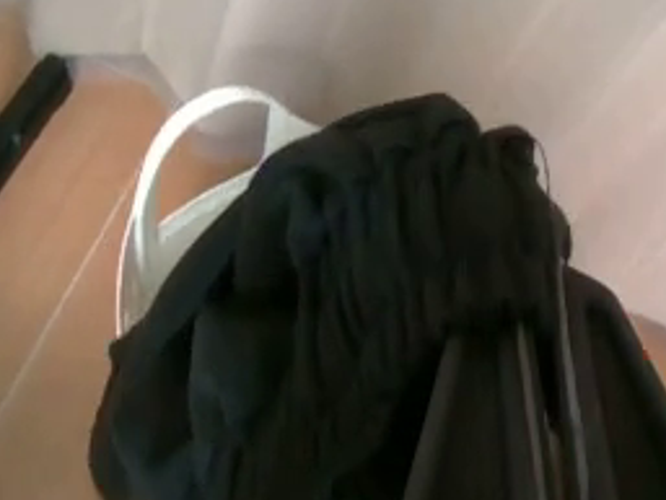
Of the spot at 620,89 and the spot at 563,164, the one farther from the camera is the spot at 563,164.
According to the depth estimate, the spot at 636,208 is 985 mm from the camera.
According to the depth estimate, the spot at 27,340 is 945 mm from the camera.
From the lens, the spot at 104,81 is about 1130 mm away.
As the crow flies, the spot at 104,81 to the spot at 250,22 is 284 mm.
